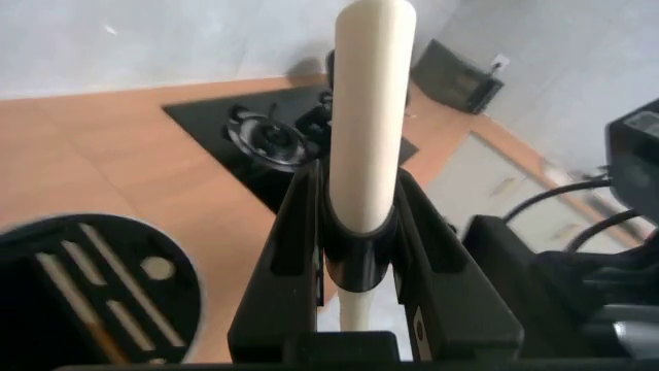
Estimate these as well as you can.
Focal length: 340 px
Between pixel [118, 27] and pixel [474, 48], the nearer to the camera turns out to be pixel [118, 27].
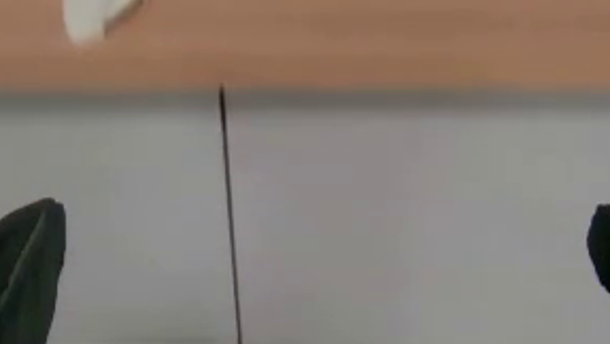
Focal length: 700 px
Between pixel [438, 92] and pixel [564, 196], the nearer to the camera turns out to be pixel [438, 92].
